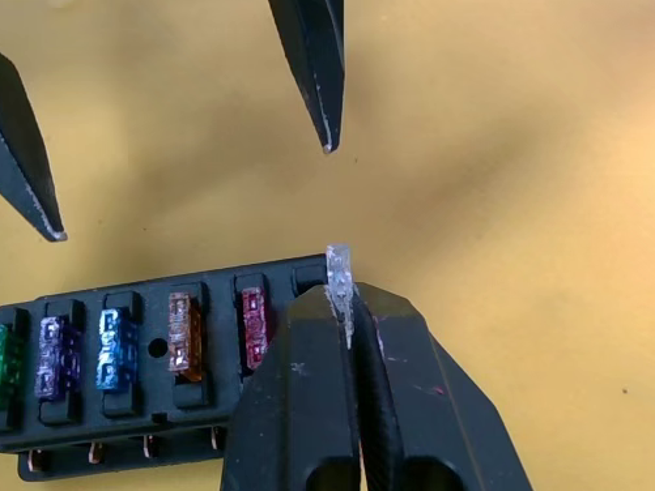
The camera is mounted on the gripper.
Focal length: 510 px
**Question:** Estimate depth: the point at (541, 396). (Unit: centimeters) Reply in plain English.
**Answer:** Along the camera's viewing axis, the point at (541, 396) is 13.6 centimeters out.

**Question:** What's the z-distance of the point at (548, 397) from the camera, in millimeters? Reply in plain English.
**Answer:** The point at (548, 397) appears at a camera distance of 136 millimeters.

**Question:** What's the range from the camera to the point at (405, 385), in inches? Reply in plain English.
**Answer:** The depth of the point at (405, 385) is 2.6 inches.

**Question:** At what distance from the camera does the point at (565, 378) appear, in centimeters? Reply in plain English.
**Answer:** The distance between the lens and the point at (565, 378) is 13.8 centimeters.

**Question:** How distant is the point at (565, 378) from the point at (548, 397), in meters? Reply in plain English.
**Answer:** In the real scene, the point at (548, 397) and the point at (565, 378) are separated by 0.007 meters, point to point.

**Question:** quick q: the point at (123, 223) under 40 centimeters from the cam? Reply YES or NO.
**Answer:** YES.

